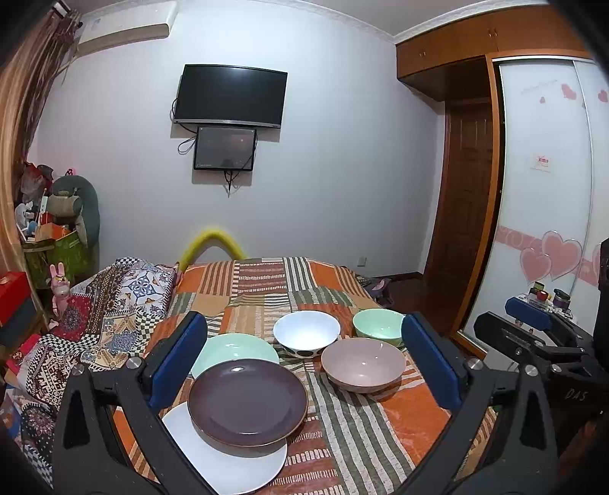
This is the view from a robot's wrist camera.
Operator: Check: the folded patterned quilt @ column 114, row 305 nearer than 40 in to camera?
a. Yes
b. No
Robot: a
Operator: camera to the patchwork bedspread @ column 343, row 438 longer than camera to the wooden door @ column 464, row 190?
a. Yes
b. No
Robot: b
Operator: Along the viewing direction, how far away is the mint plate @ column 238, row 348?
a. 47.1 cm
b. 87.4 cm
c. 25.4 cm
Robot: a
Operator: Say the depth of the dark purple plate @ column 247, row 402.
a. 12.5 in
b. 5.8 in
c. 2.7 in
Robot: a
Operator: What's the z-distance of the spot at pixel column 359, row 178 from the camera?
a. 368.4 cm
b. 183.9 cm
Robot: b
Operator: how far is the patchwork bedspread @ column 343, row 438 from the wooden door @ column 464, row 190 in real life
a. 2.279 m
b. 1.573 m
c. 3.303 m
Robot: a
